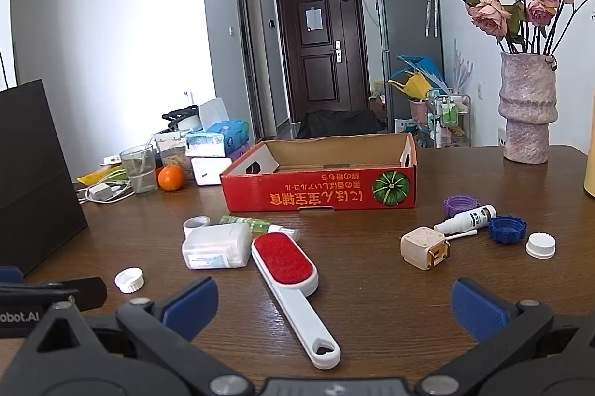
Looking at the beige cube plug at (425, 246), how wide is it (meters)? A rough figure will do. 0.06 meters
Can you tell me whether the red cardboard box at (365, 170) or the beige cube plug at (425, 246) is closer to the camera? the beige cube plug
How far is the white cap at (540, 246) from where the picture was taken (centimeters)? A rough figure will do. 39 centimeters
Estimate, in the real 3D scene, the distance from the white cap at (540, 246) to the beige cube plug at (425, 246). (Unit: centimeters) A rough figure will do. 15 centimeters
